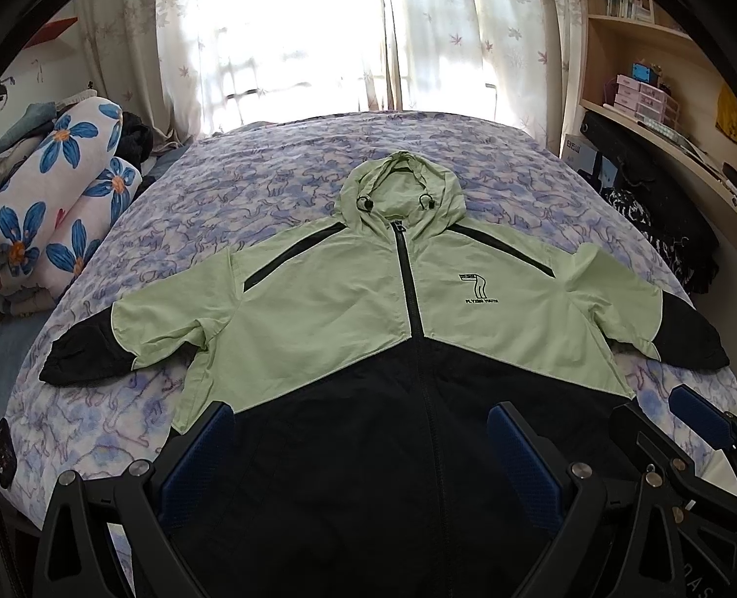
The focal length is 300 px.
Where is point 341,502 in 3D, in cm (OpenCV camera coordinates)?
(-2.2, 17.2, 21.4)

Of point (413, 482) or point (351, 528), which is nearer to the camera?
point (351, 528)

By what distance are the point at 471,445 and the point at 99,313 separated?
2.093ft

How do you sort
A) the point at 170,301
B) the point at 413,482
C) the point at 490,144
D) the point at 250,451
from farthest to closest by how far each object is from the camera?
the point at 490,144 > the point at 170,301 > the point at 250,451 > the point at 413,482

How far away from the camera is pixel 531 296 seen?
39.9cm

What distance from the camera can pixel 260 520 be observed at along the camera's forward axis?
0.198 m

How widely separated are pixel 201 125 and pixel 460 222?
1.361 m

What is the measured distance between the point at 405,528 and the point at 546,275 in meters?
0.407

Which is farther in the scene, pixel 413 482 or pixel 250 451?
pixel 250 451

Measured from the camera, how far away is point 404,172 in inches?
26.02

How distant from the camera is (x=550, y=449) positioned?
7.3 cm

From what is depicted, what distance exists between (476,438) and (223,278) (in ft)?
1.322

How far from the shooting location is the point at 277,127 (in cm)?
110.7

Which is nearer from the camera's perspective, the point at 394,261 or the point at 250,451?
the point at 250,451

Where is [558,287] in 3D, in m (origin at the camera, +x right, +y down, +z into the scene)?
(0.290, -0.023, 0.397)

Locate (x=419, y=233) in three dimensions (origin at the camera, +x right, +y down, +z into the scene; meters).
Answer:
(0.085, -0.111, 0.499)

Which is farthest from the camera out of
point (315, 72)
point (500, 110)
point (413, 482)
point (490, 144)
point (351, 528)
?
point (500, 110)

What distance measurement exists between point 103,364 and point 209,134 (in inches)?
52.45

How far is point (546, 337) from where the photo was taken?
13.49 inches

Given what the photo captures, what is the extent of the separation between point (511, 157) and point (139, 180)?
4.084 ft

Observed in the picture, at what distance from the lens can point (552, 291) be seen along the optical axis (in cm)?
39.6

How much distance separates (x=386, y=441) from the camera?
25.6 centimetres

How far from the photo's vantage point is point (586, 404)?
0.261 m
